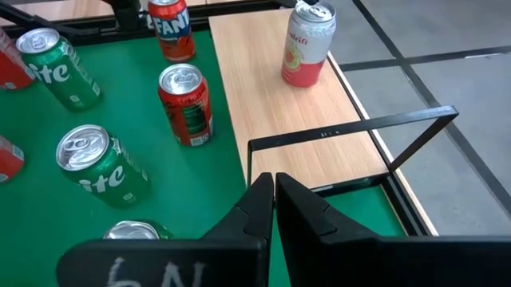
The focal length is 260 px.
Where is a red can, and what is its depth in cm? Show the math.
Position in the image: (172, 19)
Edge pixels: (157, 32), (190, 26)
Size in the image = √((190 − 157)² + (32 − 26)²) = 34 px
Actual size ≈ 6.0 cm
Distance from the camera = focal length × actual size / size in the image = 260 × 6.0 / 34 = 45.9 cm
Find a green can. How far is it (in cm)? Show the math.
Position in the image: (49, 53)
Edge pixels: (43, 82), (76, 54)
Size in the image = √((76 − 43)² + (82 − 54)²) = 43 px
Actual size ≈ 6.2 cm
Distance from the camera = focal length × actual size / size in the image = 260 × 6.2 / 43 = 37.5 cm
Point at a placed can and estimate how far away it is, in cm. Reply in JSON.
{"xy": [98, 166], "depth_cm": 26.7}
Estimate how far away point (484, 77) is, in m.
1.670
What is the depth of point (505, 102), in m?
1.553
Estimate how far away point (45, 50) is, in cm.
35.0
